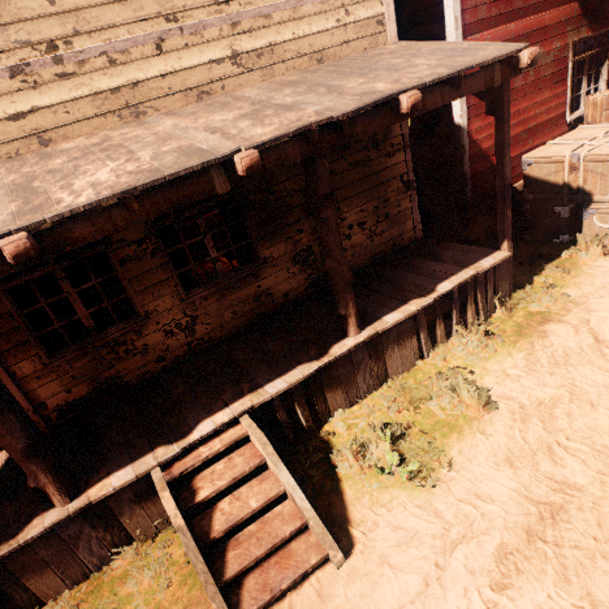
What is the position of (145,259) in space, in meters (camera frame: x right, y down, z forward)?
(-2.23, -0.60, 5.83)

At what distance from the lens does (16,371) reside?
5.30 meters

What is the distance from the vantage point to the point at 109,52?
509cm

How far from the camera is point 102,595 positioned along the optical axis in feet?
14.0

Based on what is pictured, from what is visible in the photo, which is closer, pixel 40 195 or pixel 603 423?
pixel 40 195

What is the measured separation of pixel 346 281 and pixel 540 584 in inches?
143

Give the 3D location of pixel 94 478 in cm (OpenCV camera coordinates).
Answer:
(-238, 198, 449)

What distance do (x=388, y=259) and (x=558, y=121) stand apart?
562cm

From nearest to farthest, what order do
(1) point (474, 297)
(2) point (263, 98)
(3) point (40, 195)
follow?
(3) point (40, 195), (2) point (263, 98), (1) point (474, 297)

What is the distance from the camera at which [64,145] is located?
16.2 feet

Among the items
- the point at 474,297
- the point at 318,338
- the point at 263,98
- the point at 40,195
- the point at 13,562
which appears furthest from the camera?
the point at 474,297

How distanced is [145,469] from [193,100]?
4662 millimetres

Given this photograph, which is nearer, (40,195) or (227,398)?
(40,195)

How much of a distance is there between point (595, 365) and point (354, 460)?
135 inches

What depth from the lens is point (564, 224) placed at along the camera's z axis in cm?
842

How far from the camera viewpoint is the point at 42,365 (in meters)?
5.44

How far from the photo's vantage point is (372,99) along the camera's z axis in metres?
4.46

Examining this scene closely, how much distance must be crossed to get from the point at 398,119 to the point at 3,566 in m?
6.38

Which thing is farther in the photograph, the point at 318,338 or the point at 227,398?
the point at 318,338

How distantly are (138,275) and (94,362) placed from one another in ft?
4.57

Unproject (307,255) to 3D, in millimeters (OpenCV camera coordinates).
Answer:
(50, -793, 7173)

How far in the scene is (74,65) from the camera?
4.96 metres

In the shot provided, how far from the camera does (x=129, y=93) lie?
5.30 meters
